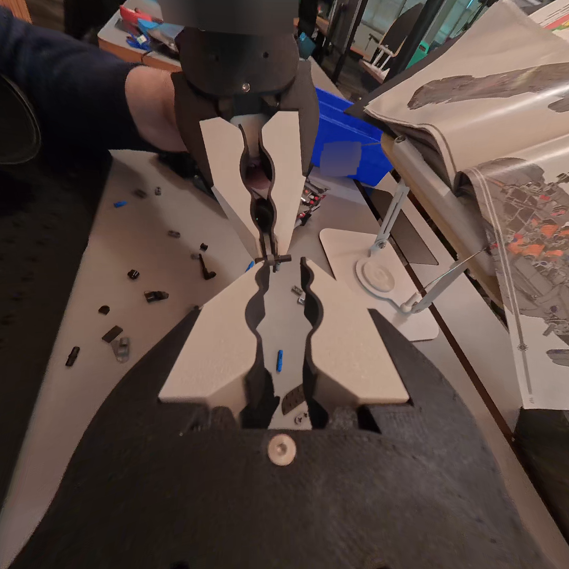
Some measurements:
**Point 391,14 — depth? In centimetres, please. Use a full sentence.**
Seen from the camera, point 391,14 lies at a depth of 497.7 cm.

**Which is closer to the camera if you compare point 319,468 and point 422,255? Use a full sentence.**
Between point 422,255 and point 319,468, the nearer to the camera turns out to be point 319,468.

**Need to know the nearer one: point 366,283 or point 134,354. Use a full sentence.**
The nearer to the camera, of point 366,283 and point 134,354, is point 134,354.

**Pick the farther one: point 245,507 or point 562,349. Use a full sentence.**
Of point 245,507 and point 562,349, the one farther from the camera is point 562,349.

